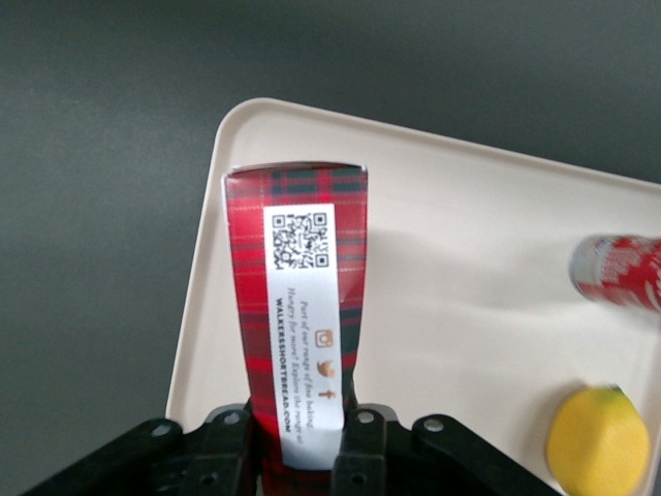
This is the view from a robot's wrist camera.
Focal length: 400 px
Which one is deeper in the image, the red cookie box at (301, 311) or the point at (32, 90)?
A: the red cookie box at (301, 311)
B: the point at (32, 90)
B
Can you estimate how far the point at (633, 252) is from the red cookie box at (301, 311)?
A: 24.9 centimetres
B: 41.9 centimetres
A
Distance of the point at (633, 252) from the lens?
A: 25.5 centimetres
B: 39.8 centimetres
A
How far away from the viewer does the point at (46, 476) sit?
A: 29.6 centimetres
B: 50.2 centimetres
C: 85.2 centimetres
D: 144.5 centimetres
A
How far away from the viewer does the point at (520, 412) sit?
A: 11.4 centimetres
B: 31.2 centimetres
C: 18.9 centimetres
B
